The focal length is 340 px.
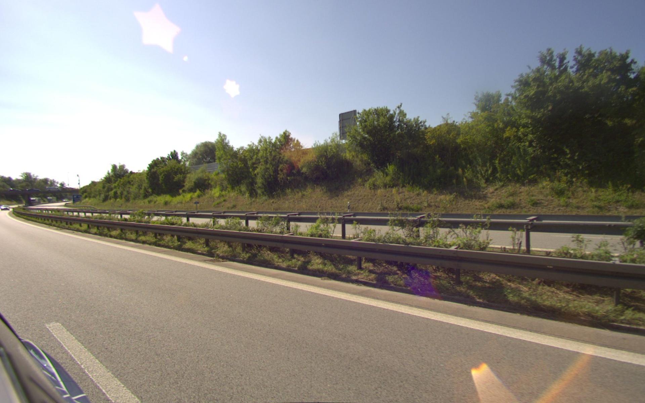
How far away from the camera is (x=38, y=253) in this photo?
11.3 meters

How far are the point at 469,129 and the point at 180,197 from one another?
45.3m

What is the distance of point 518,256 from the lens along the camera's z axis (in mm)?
4935

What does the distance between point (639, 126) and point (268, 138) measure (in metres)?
33.5

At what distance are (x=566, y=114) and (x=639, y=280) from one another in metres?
18.6

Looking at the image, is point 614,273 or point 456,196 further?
point 456,196

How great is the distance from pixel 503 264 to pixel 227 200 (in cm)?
4051

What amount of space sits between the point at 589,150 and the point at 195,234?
2130 cm

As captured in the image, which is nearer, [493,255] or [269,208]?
[493,255]

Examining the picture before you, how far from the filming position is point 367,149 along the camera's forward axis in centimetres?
2996

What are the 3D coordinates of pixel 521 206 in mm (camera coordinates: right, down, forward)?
(11666, 334, 19120)

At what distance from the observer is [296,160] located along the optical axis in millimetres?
33576

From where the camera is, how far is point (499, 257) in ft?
15.5

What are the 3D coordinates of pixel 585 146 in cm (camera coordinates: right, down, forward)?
(1587, -313, 1989)

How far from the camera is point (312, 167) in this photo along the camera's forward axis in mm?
32131

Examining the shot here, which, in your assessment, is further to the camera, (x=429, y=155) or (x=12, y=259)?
(x=429, y=155)

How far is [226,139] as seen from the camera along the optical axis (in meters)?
45.8

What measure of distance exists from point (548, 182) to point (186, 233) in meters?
20.0

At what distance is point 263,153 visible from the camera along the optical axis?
40.1 metres

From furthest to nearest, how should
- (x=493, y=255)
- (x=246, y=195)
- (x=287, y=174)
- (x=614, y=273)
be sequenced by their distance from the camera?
(x=246, y=195)
(x=287, y=174)
(x=493, y=255)
(x=614, y=273)

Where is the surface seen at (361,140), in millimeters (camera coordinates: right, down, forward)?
(3947, -5211, 30186)

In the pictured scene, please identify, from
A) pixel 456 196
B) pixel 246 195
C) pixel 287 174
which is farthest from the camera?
pixel 246 195

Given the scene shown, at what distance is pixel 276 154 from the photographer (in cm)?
3810
